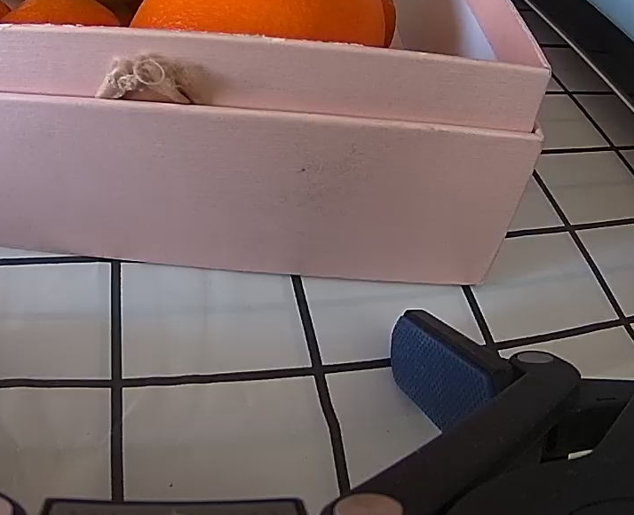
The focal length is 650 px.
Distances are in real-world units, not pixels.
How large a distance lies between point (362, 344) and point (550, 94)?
165 mm

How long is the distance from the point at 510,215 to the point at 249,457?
0.285ft

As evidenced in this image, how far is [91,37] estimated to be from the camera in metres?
0.127

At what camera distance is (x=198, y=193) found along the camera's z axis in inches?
6.13

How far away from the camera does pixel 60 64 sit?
130mm

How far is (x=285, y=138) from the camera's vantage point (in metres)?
0.145

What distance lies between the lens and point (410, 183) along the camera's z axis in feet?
0.514

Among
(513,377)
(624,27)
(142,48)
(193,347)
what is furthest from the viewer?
(624,27)

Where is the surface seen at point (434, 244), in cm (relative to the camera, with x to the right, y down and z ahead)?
(3.1, -0.3, 17.3)

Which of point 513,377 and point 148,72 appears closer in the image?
point 513,377

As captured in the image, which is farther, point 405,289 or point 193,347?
point 405,289

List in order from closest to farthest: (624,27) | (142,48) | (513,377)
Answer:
1. (513,377)
2. (142,48)
3. (624,27)

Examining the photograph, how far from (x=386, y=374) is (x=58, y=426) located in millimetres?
79

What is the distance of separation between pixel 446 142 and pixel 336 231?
36 mm

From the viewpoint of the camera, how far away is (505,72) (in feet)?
0.457

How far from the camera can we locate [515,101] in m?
0.144

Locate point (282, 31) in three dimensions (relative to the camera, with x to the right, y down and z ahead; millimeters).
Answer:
(-8, -57, 162)

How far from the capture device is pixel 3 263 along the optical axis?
0.166 meters

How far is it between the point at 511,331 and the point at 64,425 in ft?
0.383

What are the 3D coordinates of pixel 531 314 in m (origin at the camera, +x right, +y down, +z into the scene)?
(0.062, 0.017, 0.183)

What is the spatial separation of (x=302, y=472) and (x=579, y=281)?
0.106m

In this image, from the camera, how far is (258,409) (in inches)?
5.94

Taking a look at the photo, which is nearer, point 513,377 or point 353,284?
point 513,377
